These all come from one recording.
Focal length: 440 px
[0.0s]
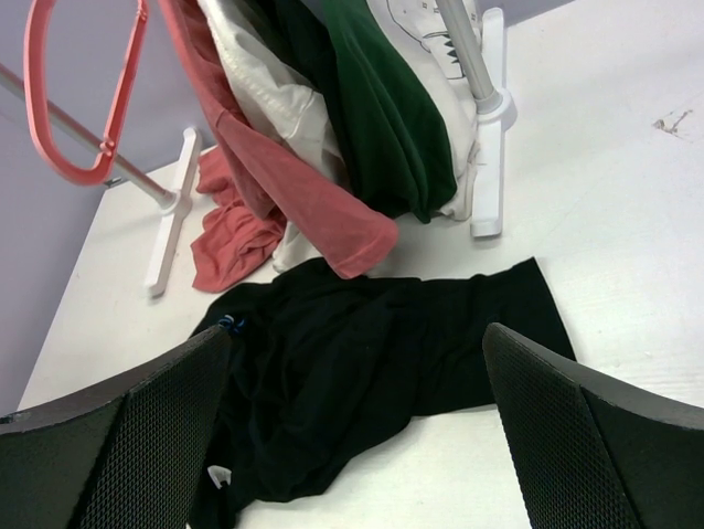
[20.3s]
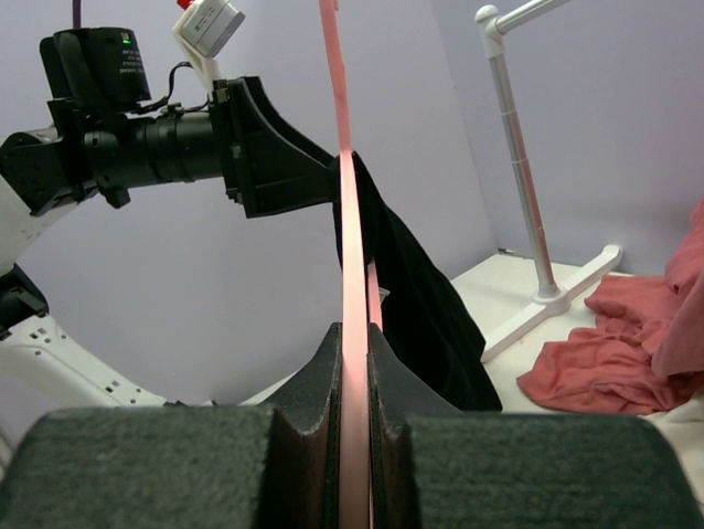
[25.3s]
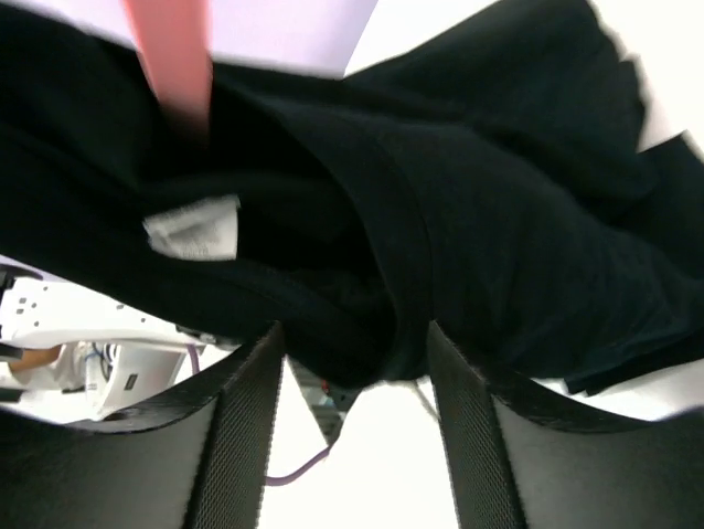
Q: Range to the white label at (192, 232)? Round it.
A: 5 inches
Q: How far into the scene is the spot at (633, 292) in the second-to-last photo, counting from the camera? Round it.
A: 26 inches
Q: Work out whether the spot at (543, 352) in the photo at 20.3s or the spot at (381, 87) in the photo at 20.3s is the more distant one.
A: the spot at (381, 87) in the photo at 20.3s
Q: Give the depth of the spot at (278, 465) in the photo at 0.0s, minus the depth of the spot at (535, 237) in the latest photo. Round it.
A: 9 inches
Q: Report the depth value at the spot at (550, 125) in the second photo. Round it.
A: 31 inches
